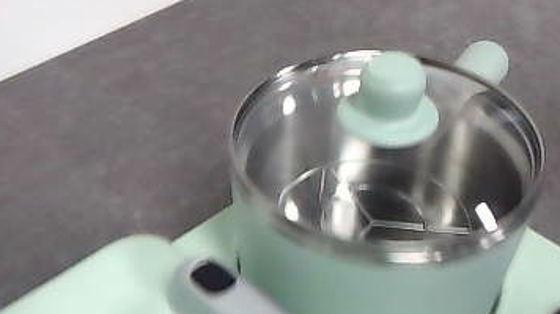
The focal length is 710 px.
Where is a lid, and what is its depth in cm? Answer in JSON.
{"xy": [379, 156], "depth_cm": 35.5}
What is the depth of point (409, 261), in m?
0.315
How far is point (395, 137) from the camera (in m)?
0.340
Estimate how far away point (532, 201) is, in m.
0.336
